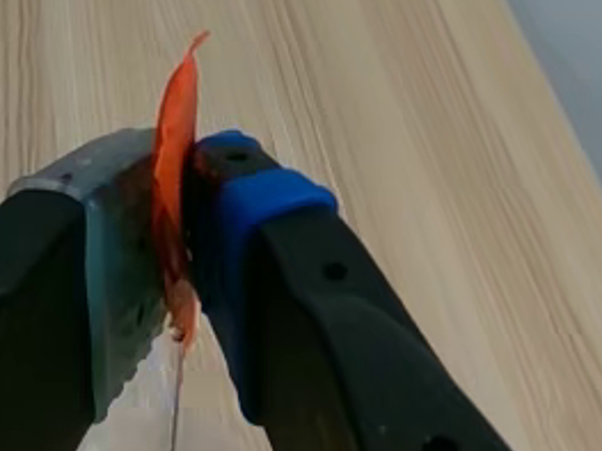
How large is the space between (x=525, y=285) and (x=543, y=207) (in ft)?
0.242

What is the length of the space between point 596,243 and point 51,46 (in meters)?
0.391

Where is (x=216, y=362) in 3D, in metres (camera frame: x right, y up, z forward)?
(-0.045, -0.072, 0.479)

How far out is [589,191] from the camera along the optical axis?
66.1 centimetres

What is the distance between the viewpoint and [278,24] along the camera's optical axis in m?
0.647

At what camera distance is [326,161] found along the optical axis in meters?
0.588

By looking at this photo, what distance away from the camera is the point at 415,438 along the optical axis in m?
0.068

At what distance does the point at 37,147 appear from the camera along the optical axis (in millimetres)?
517

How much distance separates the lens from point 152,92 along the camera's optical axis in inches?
22.40

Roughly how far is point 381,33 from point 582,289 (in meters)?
0.239

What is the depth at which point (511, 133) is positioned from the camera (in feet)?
2.185

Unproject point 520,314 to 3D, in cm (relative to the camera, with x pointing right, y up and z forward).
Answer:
(13.7, -5.5, 57.2)

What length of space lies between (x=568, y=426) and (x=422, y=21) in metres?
0.332

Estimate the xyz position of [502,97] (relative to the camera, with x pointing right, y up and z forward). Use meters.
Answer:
(0.154, 0.099, 0.687)

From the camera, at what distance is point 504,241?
23.69 inches

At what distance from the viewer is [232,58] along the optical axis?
24.08 inches

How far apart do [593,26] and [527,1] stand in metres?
0.069
